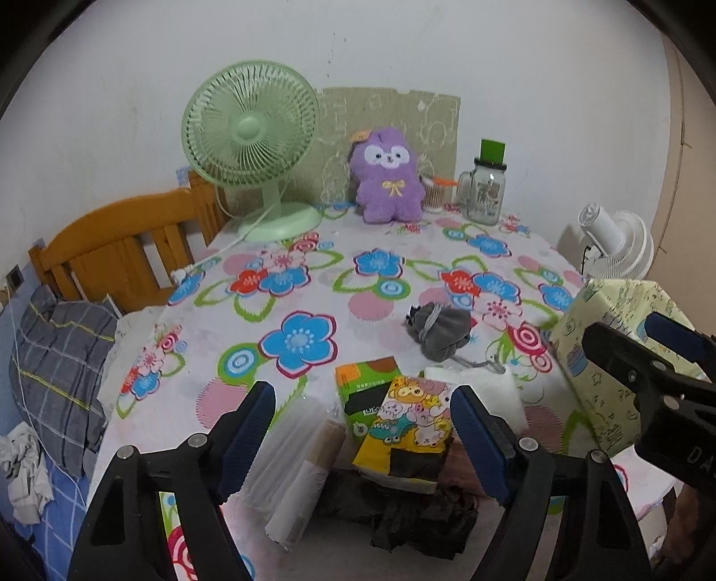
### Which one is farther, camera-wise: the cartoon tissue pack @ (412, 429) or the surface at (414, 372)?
Probably the surface at (414, 372).

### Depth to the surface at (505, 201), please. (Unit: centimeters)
The camera is 64.3 centimeters from the surface at (505, 201).

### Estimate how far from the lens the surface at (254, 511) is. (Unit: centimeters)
15.1 centimeters or so.

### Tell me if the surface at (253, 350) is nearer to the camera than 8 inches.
no

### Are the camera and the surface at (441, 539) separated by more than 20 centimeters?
no

